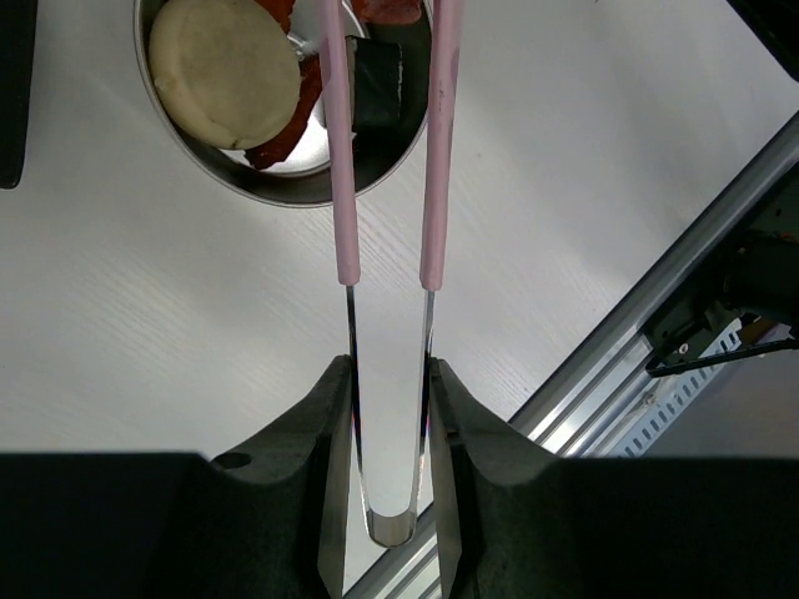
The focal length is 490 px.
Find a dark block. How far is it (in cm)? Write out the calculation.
Pixel: (375, 81)
Edge pixels: (374, 40), (380, 128)
Size in pixels = sqrt((380 - 374)^2 + (128 - 40)^2) = 88 px
Real size: about 3.7 cm
Depth = focal length * real size / size in pixels = 490 * 3.7 / 88 = 20.6 cm
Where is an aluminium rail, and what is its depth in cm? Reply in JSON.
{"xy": [636, 310], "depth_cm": 38.6}
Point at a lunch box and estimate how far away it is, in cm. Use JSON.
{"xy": [281, 175], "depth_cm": 25.3}
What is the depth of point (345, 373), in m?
0.124
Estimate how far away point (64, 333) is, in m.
0.242
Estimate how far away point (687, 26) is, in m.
0.319
